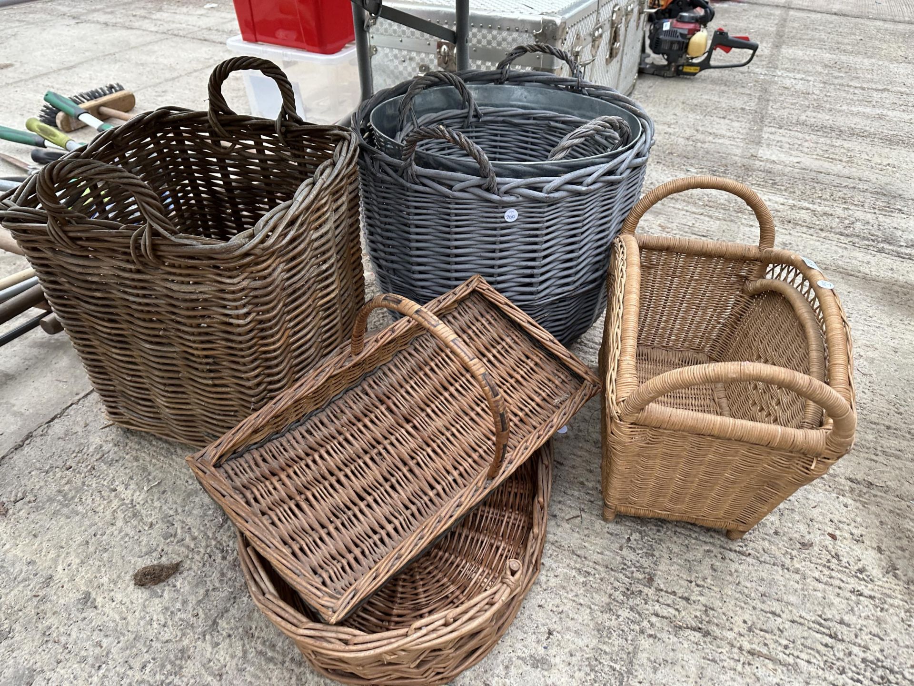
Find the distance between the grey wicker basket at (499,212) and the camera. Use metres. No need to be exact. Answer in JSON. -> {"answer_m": 1.3}
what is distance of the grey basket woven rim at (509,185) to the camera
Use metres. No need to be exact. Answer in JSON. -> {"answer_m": 1.2}
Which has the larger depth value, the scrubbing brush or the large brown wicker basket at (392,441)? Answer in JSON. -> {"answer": "scrubbing brush"}
